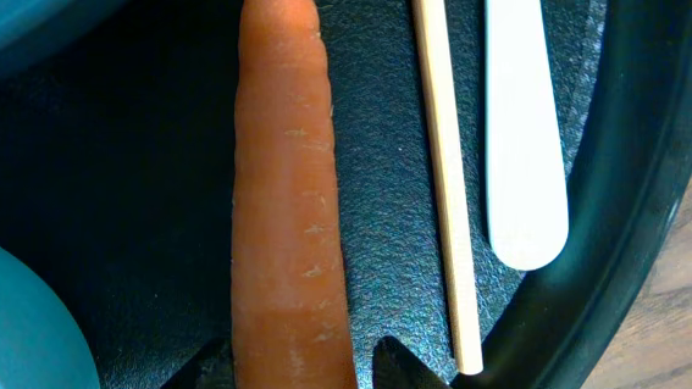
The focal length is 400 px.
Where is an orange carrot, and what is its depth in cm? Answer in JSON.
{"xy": [283, 217], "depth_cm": 7.7}
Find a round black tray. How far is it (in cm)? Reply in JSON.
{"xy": [594, 304], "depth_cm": 10.5}
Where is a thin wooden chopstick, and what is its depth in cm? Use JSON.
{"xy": [448, 181], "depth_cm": 10.3}
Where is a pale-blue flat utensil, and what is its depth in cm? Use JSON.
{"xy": [524, 144], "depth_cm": 10.3}
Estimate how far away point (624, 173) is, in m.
0.10
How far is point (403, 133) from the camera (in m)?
0.10
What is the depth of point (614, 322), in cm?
10.4
